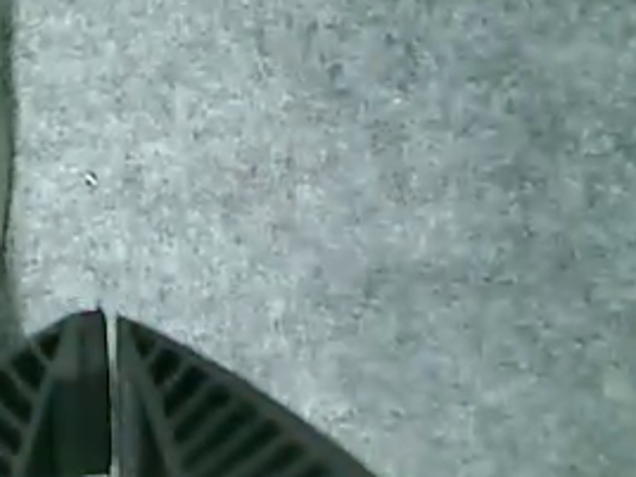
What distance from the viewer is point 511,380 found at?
27.7 cm

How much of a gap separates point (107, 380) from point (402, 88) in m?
0.158

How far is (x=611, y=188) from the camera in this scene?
0.893 feet

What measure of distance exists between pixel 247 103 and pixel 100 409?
150 mm

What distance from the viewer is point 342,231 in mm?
267

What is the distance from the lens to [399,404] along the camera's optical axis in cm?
27.5

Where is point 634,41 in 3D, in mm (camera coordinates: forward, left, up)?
(267, -75, 47)

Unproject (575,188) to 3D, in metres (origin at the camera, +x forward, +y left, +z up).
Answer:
(0.271, -0.062, 0.012)

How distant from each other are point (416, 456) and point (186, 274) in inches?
2.88

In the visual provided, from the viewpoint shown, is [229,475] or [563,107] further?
[563,107]

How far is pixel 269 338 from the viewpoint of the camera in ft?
0.884

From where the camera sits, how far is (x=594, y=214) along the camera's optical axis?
273 millimetres

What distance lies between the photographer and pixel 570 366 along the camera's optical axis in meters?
0.278

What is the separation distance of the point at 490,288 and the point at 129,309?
89 millimetres

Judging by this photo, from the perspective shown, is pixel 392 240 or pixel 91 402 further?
pixel 392 240

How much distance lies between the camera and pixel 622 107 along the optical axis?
269mm

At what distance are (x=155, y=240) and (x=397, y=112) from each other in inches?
2.64

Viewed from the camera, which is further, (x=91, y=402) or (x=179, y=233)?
(x=179, y=233)

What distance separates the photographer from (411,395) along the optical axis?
0.275 meters

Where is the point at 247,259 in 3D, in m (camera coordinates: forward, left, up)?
(0.266, 0.017, -0.005)

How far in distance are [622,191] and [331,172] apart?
0.231 ft
